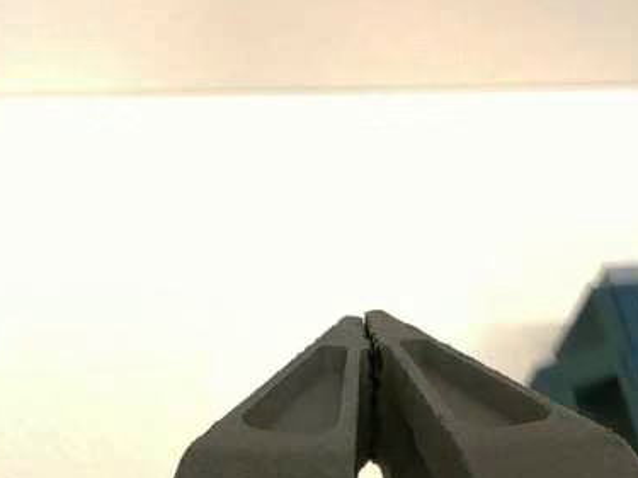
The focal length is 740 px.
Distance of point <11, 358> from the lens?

about 0.448m

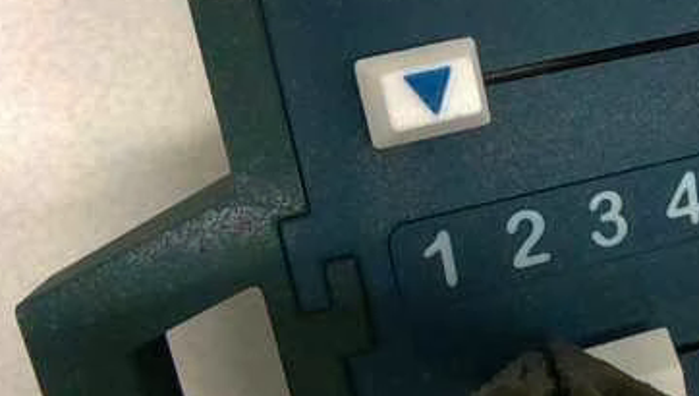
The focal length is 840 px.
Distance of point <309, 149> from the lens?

about 0.137m

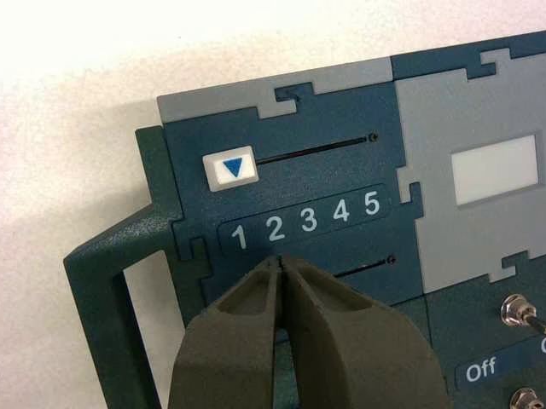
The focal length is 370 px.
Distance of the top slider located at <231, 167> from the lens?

about 0.131m

